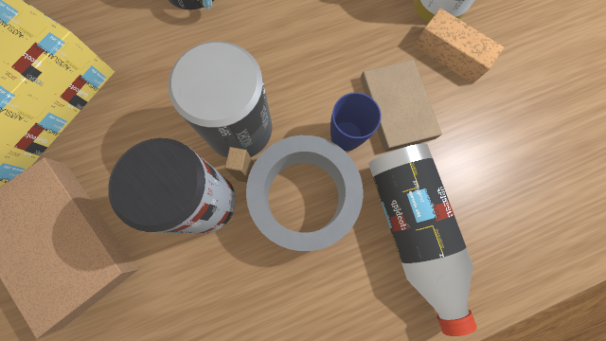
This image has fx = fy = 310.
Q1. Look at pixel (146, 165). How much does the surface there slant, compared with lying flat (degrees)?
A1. 0 degrees

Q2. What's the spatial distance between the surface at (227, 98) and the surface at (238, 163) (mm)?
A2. 61mm

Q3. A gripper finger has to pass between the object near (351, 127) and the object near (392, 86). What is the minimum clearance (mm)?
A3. 17mm

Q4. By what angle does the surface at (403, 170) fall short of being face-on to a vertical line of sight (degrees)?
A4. 20 degrees

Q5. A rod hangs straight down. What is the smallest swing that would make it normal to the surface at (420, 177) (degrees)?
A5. 3 degrees

